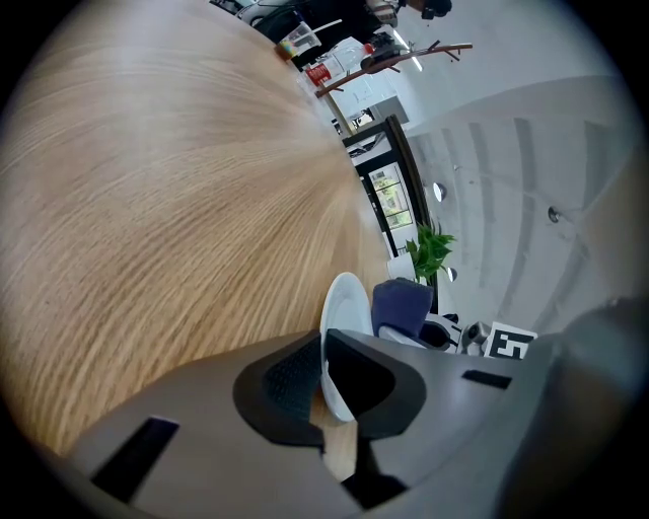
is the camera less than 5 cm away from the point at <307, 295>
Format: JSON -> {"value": false}
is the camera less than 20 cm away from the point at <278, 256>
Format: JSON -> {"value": true}
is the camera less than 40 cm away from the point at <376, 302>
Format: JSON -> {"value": true}
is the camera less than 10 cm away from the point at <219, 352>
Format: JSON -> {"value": true}
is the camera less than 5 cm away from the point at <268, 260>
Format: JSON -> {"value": false}
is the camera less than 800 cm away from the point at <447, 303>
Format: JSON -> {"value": true}
